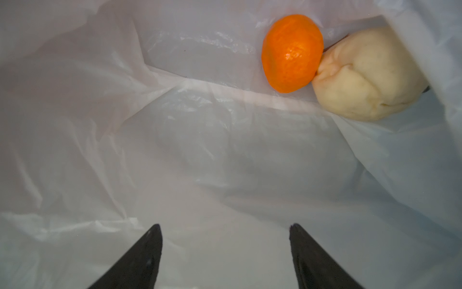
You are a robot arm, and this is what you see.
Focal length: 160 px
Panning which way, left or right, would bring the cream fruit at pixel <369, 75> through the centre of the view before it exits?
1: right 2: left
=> 1: right
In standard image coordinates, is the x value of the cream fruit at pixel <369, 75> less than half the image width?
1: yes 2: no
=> 2: no
